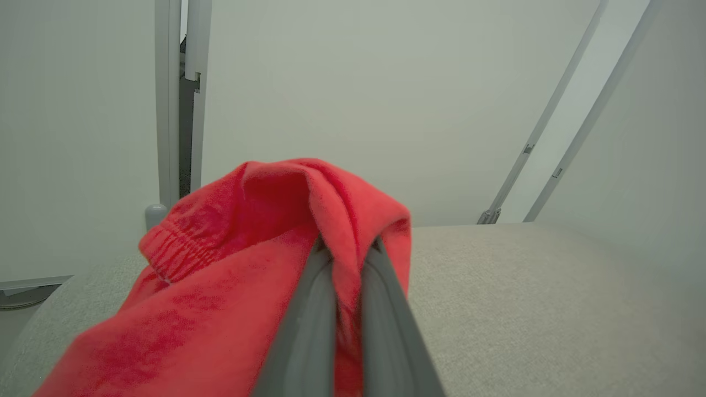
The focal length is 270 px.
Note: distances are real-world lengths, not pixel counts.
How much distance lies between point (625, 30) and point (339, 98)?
78.8 cm

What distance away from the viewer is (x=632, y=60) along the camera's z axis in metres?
0.647

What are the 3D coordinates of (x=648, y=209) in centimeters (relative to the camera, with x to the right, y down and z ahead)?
(74.6, 3.1, 63.3)

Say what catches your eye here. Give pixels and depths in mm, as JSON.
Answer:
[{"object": "seat", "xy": [524, 298], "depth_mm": 336}]

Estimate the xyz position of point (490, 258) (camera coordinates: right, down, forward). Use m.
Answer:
(0.209, 0.093, 0.401)

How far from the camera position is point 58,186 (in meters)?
0.433

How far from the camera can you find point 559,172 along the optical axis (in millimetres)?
839

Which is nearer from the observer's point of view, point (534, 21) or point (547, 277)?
point (547, 277)

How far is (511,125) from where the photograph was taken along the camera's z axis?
899mm

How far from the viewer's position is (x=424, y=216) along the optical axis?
3.153ft

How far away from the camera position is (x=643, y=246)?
2.112 ft

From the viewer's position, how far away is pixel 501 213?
1041 millimetres

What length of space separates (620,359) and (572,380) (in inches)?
4.06

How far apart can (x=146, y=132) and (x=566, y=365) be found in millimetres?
666

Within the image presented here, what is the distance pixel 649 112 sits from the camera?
2.047 ft

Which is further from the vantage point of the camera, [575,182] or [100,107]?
[575,182]

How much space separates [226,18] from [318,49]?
16.3 centimetres

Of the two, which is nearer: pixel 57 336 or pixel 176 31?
pixel 57 336
